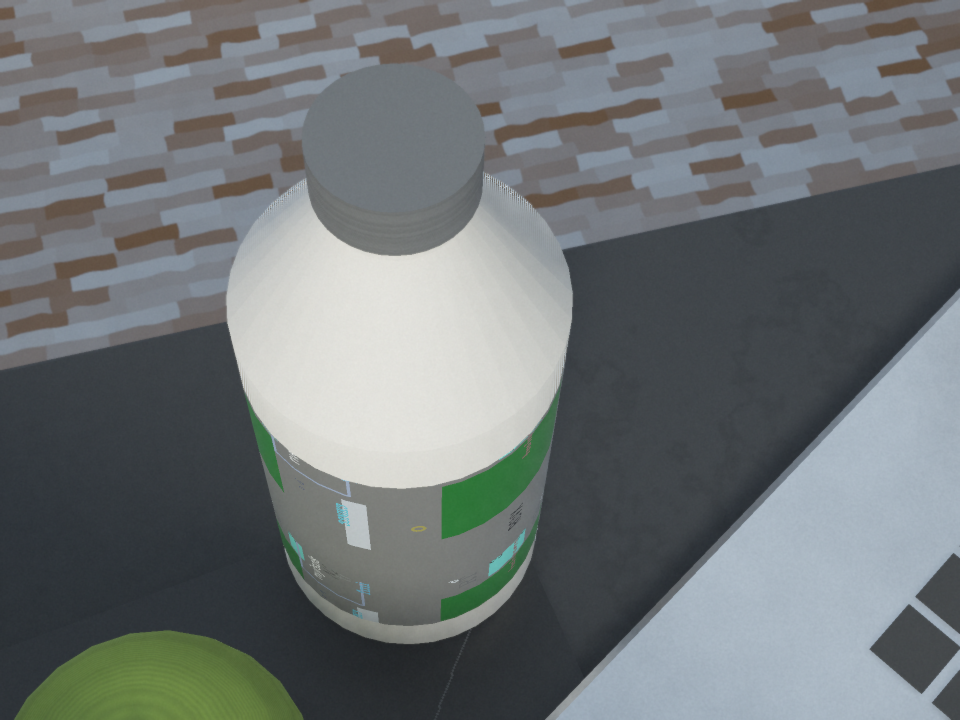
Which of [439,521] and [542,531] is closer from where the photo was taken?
[439,521]

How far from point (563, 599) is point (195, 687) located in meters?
0.110

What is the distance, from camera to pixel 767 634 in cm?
36.6

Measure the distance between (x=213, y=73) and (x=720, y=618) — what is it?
3.245 ft

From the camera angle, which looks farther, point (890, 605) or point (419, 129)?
point (890, 605)

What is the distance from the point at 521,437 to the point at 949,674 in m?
0.143

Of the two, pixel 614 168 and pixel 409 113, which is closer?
pixel 409 113

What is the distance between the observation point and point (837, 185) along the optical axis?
1.225 meters

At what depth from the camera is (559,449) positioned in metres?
0.403

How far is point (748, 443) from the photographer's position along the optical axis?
40.5 centimetres

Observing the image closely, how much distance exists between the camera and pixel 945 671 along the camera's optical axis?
0.363 metres

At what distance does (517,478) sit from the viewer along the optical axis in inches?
12.12

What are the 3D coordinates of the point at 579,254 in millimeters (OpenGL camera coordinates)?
(29, 31, -432)

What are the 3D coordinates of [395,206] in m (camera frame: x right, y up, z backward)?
(-0.013, 0.024, -0.236)

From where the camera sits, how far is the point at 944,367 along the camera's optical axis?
1.321 ft

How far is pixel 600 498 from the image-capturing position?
39.6 cm

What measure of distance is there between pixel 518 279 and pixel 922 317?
0.645 feet

